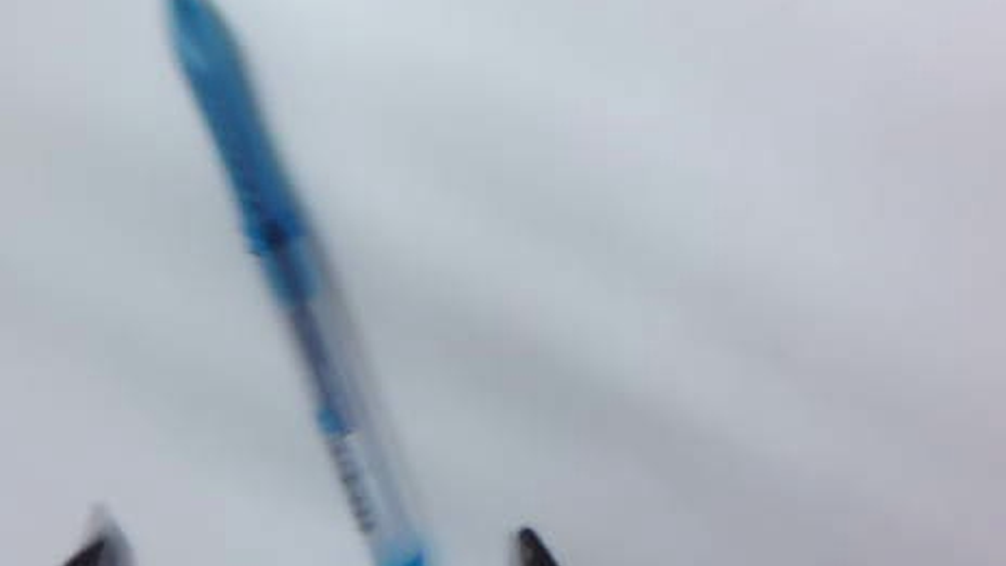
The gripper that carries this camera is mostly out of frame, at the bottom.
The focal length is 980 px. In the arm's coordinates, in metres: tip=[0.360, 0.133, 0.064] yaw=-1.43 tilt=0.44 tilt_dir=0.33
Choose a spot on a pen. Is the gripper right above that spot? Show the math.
Pen: pixel (276, 230)
Where the gripper would land: (418, 292)
Error right in the image ≈ -0.026 m
Error up in the image ≈ 0.013 m
Image right, in the arm's axes = (cos(yaw), sin(yaw)) = (cos(-1.43), sin(-1.43)) = (0.140, -0.990)
Image up, in the arm's axes = (-sin(yaw), cos(yaw)) = (0.990, 0.140)
Move = error right · image right + error up · image up = -0.026 · (0.140, -0.990) + 0.013 · (0.990, 0.140) = (0.009, 0.028) m
Goal = tip + move = (0.360, 0.133) + (0.009, 0.028) = (0.369, 0.161) m
Distance to move = √(0.009² + 0.028²) = 0.029 m
Lined up (within 0.02 m)? 0.029 ≥ 0.02, so no
